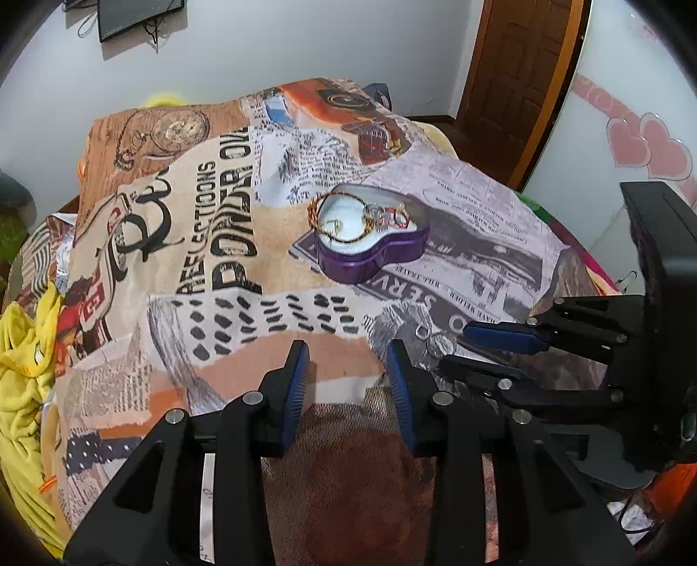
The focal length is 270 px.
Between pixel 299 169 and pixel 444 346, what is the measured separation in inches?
10.08

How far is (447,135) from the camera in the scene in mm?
1783

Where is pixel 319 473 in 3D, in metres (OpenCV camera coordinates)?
(-0.015, 0.092, 0.104)

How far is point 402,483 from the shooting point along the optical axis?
106 mm

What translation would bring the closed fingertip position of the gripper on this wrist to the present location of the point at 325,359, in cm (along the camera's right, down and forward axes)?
(-1.3, 1.1, 1.9)

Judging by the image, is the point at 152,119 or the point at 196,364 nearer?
the point at 196,364

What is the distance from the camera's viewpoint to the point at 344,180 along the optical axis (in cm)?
30.9

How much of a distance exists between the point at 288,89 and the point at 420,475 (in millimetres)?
837

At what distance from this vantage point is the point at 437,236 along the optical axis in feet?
0.828

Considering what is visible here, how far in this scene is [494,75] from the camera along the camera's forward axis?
1282mm

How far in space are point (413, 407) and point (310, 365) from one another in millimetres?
78

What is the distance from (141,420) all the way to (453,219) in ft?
1.033

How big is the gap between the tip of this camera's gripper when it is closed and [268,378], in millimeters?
47

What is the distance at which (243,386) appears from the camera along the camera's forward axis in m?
0.124

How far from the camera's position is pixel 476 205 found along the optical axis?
289 millimetres

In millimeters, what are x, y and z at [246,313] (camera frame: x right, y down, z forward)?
(-71, 22, 175)

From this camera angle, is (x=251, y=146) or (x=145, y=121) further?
(x=145, y=121)

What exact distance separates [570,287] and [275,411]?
29.0cm

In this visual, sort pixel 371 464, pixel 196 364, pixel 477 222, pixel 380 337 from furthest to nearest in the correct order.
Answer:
pixel 477 222
pixel 380 337
pixel 196 364
pixel 371 464

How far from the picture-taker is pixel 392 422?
0.428 feet

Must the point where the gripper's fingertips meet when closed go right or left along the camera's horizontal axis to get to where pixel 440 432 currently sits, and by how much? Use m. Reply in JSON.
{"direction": "right", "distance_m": 0.027}

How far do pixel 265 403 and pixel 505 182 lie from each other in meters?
1.911

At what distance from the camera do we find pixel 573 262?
0.236 meters

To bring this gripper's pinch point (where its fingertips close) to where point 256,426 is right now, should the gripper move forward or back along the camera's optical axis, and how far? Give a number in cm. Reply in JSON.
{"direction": "back", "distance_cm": 6.0}

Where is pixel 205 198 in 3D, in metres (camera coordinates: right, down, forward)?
(-0.159, -0.091, 0.257)

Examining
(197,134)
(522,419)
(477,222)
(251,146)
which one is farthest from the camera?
(197,134)

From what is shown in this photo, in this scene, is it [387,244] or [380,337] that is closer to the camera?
[380,337]
